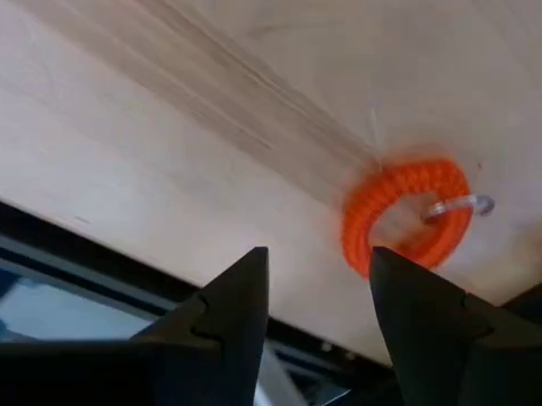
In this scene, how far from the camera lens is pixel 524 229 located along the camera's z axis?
5.72 inches

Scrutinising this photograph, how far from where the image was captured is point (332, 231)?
145mm

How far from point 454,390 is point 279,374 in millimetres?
124

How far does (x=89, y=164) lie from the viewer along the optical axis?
0.407ft

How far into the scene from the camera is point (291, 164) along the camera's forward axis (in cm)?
12.4

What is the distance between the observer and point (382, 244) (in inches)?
5.70

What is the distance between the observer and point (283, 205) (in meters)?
0.136

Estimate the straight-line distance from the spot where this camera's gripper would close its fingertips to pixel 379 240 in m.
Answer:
0.044

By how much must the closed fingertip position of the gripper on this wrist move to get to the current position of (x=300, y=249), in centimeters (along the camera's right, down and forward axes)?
(-0.4, 0.1, 4.3)

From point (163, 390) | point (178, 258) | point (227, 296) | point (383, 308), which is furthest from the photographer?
point (178, 258)

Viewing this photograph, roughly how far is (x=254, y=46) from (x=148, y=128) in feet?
0.137

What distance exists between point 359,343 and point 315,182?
11.4 cm

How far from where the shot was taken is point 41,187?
0.427ft

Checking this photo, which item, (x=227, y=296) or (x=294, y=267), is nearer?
(x=227, y=296)

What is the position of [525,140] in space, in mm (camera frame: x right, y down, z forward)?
(86, -21, 119)

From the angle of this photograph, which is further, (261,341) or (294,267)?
(294,267)

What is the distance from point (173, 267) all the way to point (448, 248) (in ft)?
0.369

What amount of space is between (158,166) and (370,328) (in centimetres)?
13.6

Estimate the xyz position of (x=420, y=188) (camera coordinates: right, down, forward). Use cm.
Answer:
(5.2, -0.5, 12.4)

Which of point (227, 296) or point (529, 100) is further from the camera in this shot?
point (529, 100)

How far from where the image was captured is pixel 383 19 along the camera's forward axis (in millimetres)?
96

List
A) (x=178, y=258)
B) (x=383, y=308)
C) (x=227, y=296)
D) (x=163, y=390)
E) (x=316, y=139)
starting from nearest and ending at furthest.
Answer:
(x=163, y=390) < (x=227, y=296) < (x=383, y=308) < (x=316, y=139) < (x=178, y=258)

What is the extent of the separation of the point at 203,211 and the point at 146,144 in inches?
1.27

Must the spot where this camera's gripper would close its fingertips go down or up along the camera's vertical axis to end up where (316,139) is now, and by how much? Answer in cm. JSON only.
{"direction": "up", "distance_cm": 3.9}

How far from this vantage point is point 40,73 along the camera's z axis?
105 millimetres

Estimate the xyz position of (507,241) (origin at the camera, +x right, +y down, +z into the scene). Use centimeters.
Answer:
(10.0, 1.6, 15.0)

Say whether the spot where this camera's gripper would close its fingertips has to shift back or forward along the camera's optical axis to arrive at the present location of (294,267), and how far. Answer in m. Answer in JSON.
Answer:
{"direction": "forward", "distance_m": 0.050}
